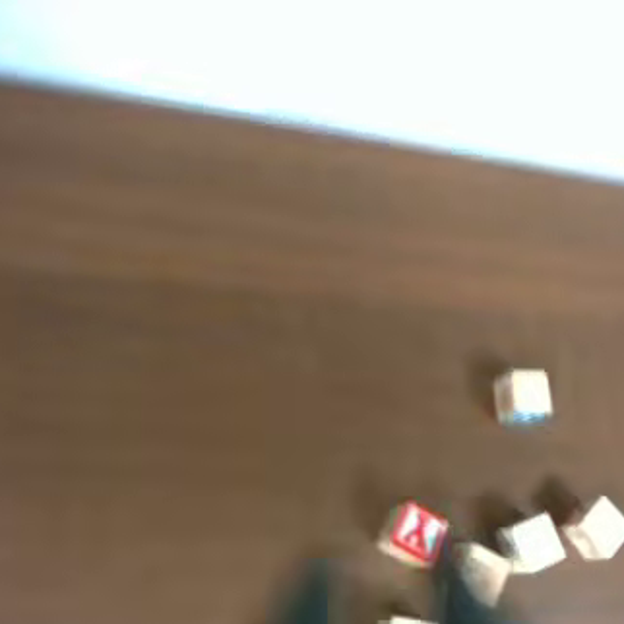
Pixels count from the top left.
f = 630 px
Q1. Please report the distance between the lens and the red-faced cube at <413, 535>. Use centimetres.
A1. Estimated at 39.6 cm.

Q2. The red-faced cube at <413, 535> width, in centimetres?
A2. I'd put it at 3.8 cm.

